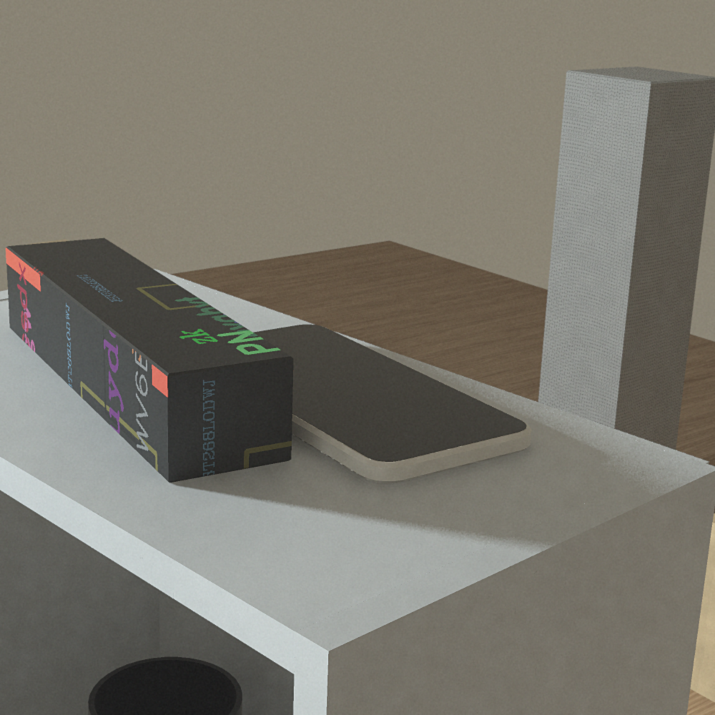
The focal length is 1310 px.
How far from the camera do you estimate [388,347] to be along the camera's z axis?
17.232 feet

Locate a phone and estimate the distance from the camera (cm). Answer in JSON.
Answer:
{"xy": [386, 410], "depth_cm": 50.1}

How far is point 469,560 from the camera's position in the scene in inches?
15.81

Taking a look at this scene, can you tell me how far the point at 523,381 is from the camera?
4913mm

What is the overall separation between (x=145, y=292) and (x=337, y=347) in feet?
0.30

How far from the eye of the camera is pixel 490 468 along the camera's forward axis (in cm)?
47.2

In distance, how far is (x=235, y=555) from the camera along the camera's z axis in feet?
1.31

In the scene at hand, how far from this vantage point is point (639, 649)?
0.47m

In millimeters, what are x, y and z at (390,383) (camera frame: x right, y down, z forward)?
(13, 11, 531)

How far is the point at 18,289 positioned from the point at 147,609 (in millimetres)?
262

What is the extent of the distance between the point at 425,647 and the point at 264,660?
34.9cm

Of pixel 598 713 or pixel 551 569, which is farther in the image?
pixel 598 713

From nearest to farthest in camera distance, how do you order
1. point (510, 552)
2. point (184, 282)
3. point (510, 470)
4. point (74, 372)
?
point (510, 552) < point (510, 470) < point (74, 372) < point (184, 282)

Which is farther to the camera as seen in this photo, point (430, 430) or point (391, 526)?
point (430, 430)

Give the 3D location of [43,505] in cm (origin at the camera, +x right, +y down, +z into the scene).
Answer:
(-10.8, 5.1, 44.9)

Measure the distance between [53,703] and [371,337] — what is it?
4.63 meters

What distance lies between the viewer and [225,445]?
0.46 meters

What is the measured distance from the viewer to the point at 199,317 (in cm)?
50.0
